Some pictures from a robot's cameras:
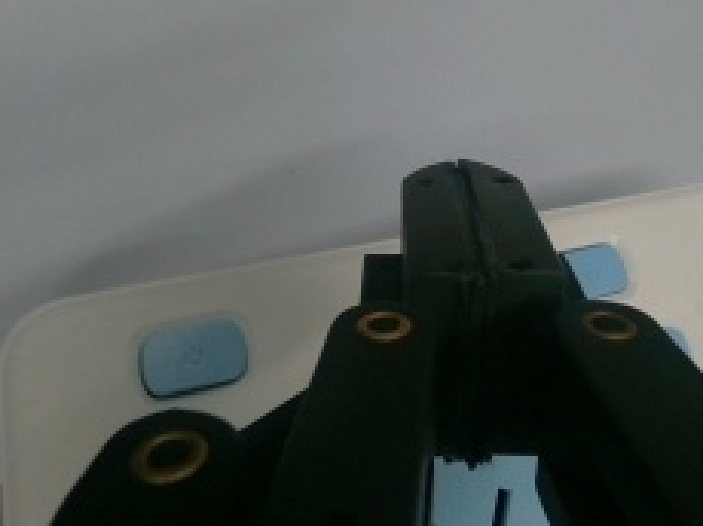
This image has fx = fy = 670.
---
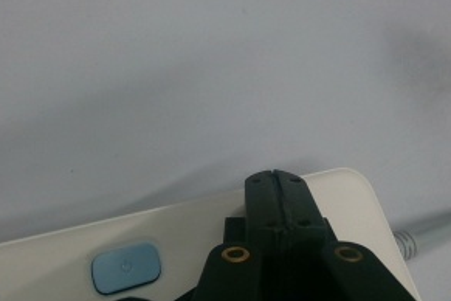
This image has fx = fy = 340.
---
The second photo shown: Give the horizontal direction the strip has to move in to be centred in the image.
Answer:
Right.
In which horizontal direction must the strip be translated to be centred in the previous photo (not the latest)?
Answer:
Left.
